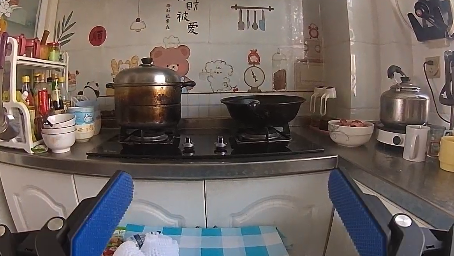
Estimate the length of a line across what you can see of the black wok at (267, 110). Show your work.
Physical size ≈ 24.8 cm
Edge pixels: (229, 111), (298, 110)
Size in pixels = √((298 − 229)² + (111 − 110)²) = 69 px
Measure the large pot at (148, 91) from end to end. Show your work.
Physical size ≈ 22.3 cm
Edge pixels: (134, 128), (161, 67)
Size in pixels = √((161 − 134)² + (128 − 67)²) = 67 px
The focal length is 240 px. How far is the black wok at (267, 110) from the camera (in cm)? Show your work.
Distance from the camera = focal length × physical size / size in pixels = 240 × 24.8 / 69 = 86.3 cm
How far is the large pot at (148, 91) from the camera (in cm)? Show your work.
Distance from the camera = focal length × physical size / size in pixels = 240 × 22.3 / 67 = 79.9 cm
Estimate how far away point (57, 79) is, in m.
0.809
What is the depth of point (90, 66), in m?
1.059
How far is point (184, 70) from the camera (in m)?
1.116
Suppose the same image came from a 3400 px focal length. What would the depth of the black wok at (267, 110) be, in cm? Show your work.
Distance from the camera = focal length × physical size / size in pixels = 3400 × 24.8 / 69 = 1222.0 cm
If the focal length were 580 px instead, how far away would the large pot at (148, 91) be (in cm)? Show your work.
Distance from the camera = focal length × physical size / size in pixels = 580 × 22.3 / 67 = 193.0 cm
